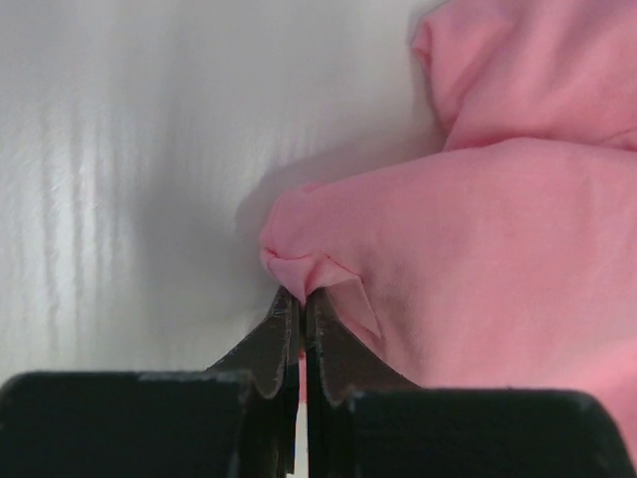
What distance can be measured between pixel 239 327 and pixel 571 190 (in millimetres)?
116

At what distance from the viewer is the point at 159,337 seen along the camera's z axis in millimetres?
141

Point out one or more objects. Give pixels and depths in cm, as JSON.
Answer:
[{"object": "pink cloth", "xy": [309, 277], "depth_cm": 13.3}]

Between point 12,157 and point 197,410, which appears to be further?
point 12,157

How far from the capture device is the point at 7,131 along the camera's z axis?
112 millimetres

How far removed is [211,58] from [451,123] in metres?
0.08

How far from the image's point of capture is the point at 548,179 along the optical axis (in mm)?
132

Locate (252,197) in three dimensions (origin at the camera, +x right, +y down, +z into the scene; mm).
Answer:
(-22, -13, 139)

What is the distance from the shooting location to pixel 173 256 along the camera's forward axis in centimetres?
13.5

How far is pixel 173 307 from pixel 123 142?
5.4cm

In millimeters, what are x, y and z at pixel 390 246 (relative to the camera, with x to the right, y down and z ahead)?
(22, 2, 131)

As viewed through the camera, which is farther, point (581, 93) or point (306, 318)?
point (581, 93)

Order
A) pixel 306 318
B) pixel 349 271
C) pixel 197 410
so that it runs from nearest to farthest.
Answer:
pixel 197 410 → pixel 306 318 → pixel 349 271

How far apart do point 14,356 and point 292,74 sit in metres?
0.12

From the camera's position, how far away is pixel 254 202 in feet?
0.46

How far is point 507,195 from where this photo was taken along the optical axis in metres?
0.13

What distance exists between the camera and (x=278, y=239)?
13.5cm

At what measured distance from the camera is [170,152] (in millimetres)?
127
